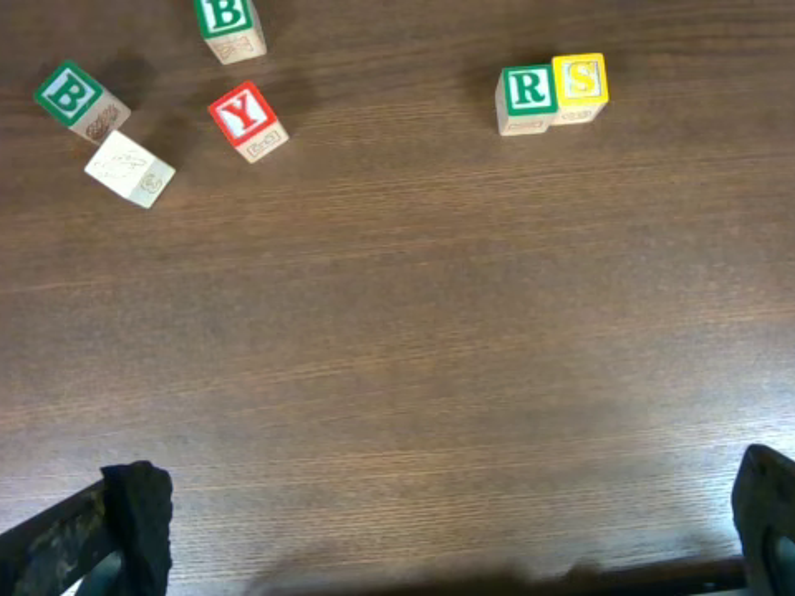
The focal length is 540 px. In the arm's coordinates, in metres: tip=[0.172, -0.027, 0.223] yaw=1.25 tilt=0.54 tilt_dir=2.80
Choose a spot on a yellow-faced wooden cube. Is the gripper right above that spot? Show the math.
Yellow-faced wooden cube: pixel (580, 76)
Where the gripper would land: (428, 384)
Offset right in the picture ≈ 0.085 m
Offset up in the picture ≈ 0.182 m
Picture right, in the arm's axes = (cos(yaw), sin(yaw)) = (cos(1.25), sin(1.25)) = (0.315, 0.949)
Picture up, in the arm's axes = (-sin(yaw), cos(yaw)) = (-0.949, 0.315)
Move = offset right * picture right + offset up * picture up = 0.085 * (0.315, 0.949) + 0.182 * (-0.949, 0.315) = (-0.146, 0.138) m
Goal = tip + move = (0.172, -0.027) + (-0.146, 0.138) = (0.026, 0.111) m
Length of the move = sqrt((-0.146)^2 + 0.138^2) = 0.201 m
Lined up (within 0.02 m)? 0.201 >= 0.02, so no
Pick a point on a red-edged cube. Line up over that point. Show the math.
Red-edged cube: pixel (242, 113)
Where the gripper would land: (428, 384)
Offset right in the picture ≈ -0.110 m
Offset up in the picture ≈ 0.155 m
Picture right, in the arm's axes = (cos(yaw), sin(yaw)) = (cos(1.25), sin(1.25)) = (0.315, 0.949)
Picture up, in the arm's axes = (-sin(yaw), cos(yaw)) = (-0.949, 0.315)
Move = offset right * picture right + offset up * picture up = -0.110 * (0.315, 0.949) + 0.155 * (-0.949, 0.315) = (-0.182, -0.056) m
Goal = tip + move = (0.172, -0.027) + (-0.182, -0.056) = (-0.010, -0.083) m
Length of the move = sqrt((-0.182)^2 + (-0.056)^2) = 0.190 m
Lined up to begin with (within 0.02 m)? 0.190 >= 0.02, so no
